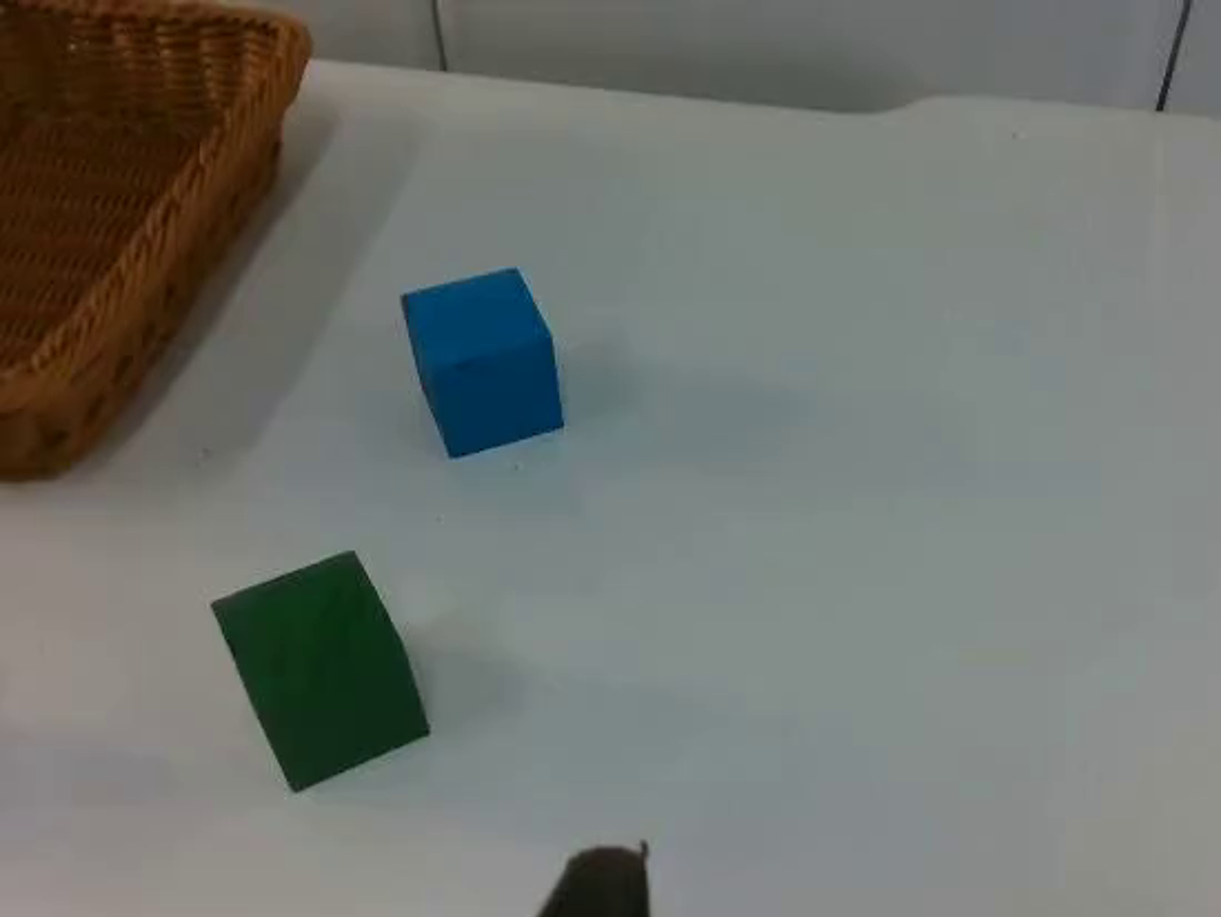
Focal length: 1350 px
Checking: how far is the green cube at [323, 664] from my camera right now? The z-distance from the camera to the green cube at [323, 664] is 428 millimeters.
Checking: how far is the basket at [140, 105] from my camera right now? The z-distance from the camera to the basket at [140, 105] is 694 millimeters.
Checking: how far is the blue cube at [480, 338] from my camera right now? The z-distance from the camera to the blue cube at [480, 338] is 530 millimeters.
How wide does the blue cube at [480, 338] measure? The physical width of the blue cube at [480, 338] comes out to 52 millimeters.
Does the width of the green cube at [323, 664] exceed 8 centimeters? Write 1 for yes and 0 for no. 0
